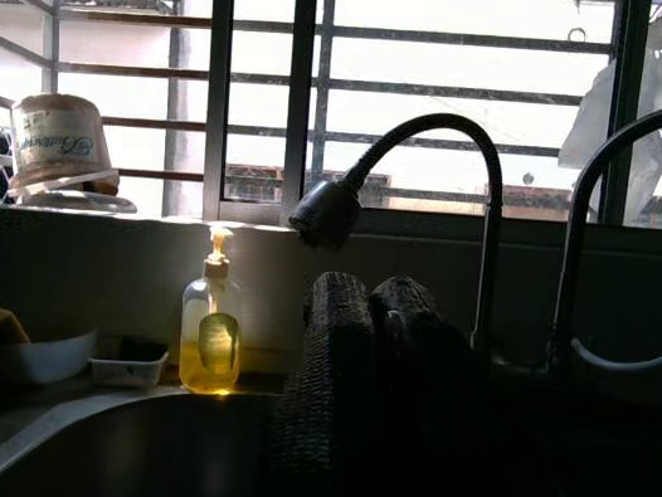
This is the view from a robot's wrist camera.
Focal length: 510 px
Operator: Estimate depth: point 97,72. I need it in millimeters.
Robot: ~924 millimeters
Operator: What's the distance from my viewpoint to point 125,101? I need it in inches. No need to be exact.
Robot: ~36 inches
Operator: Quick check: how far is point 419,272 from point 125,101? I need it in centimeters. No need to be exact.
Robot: ~64 centimeters
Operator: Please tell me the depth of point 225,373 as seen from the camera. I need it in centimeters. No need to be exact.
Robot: ~60 centimeters
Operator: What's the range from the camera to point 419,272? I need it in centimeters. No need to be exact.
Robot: ~64 centimeters
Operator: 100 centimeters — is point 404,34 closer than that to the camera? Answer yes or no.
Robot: yes
